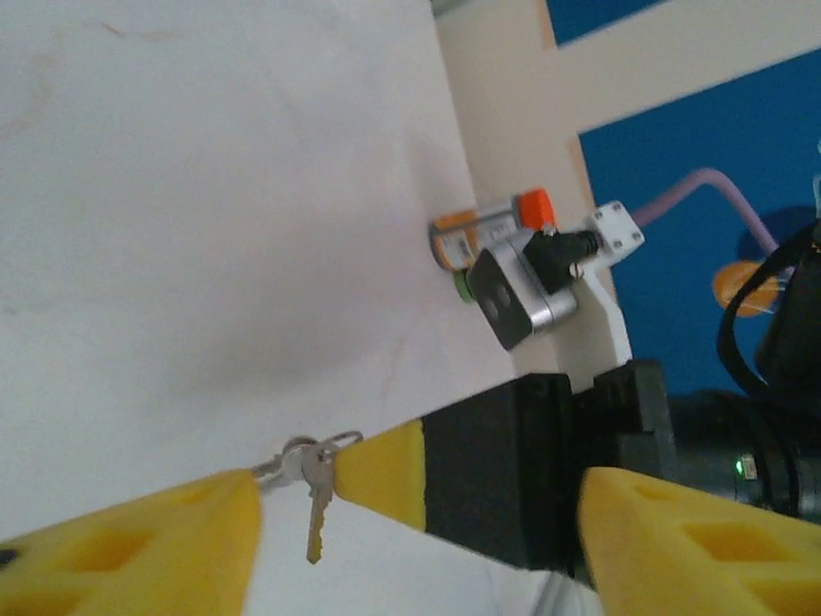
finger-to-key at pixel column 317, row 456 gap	99 millimetres
